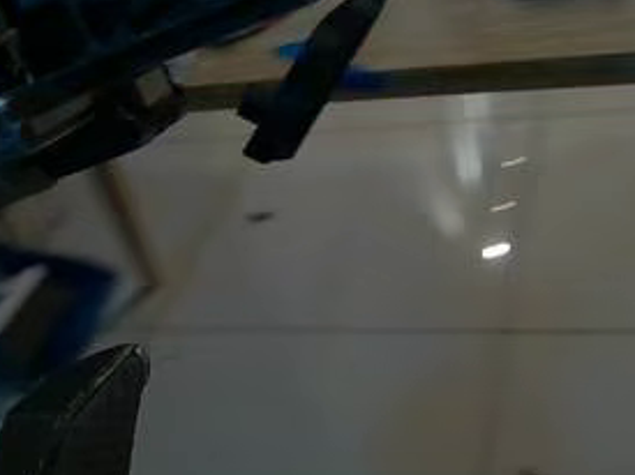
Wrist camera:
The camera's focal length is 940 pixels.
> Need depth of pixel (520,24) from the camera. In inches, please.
The depth is 17.0 inches.
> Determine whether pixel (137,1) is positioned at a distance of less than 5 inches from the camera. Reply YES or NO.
NO
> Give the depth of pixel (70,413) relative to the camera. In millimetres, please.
Pixel (70,413) sits about 90 millimetres away.
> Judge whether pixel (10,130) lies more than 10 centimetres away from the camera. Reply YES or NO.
YES
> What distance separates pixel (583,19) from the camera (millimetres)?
It's 420 millimetres away.
